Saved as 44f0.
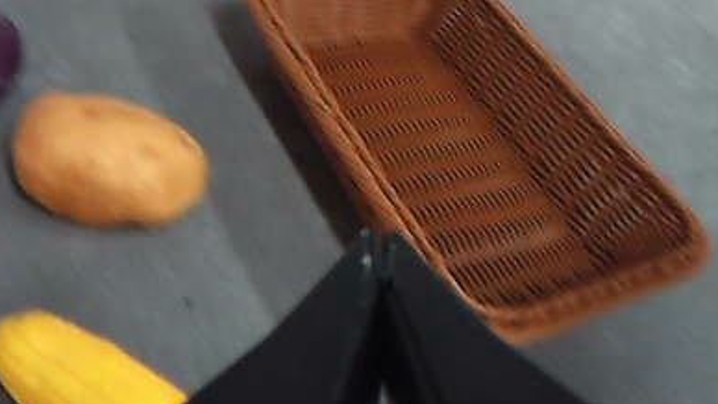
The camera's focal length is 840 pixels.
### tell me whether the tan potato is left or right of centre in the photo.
left

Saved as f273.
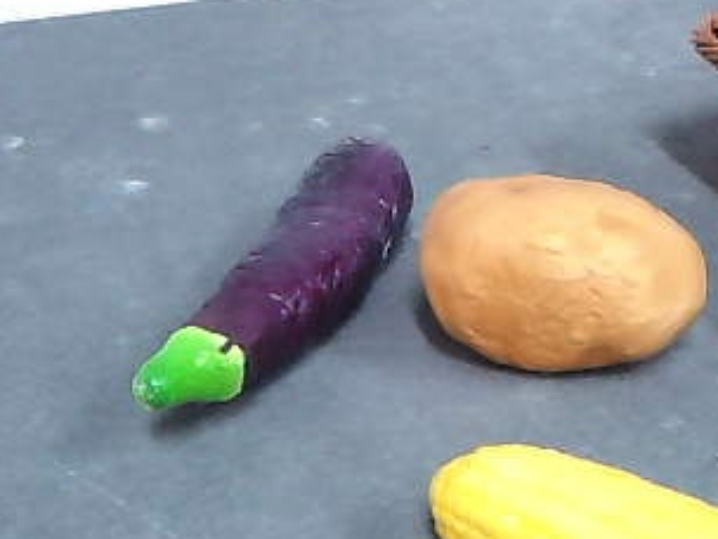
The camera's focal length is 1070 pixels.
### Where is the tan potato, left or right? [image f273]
right

